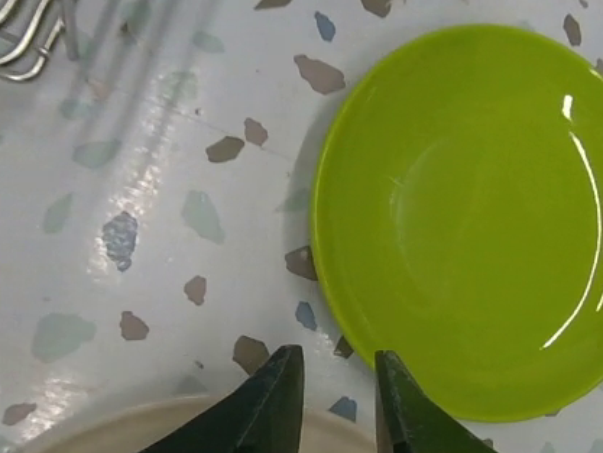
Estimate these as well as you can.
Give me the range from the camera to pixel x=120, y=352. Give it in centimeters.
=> 19.8 centimeters
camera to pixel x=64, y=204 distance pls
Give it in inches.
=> 7.9 inches
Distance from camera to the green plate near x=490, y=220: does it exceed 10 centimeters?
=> yes
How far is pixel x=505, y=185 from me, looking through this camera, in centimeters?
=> 22.4 centimeters
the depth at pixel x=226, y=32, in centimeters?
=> 21.4 centimeters
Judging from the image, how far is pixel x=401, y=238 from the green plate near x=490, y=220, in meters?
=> 0.040 meters
